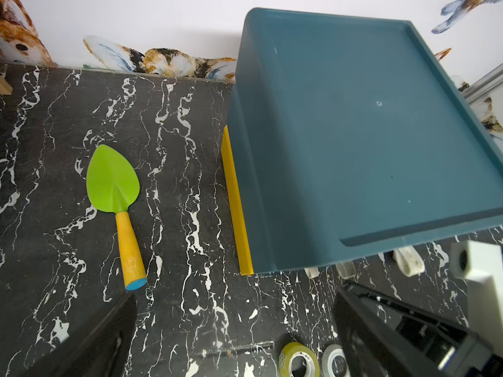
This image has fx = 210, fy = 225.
Where is the yellow tape roll @ (294, 350) vertically relative to where my hand is pointing, in the wrist camera image?
Options: 8.7 in up | 8.7 in down
8.7 in down
tcp to the yellow tape roll @ (294, 350) along the approach axis, how far
Options: 3.7 in | 7.9 in
3.7 in
From the wrist camera, does the green plastic trowel @ (112, 179) show up left or right of the gripper?
Options: right | left
left
Report fingertip-to-yellow slab @ (241, 242) range.
Options: 14.0 in | 7.1 in
7.1 in
Quick one: depth of the green plastic trowel @ (112, 179)?
Options: 12.8 in | 21.8 in | 37.3 in | 7.5 in
12.8 in
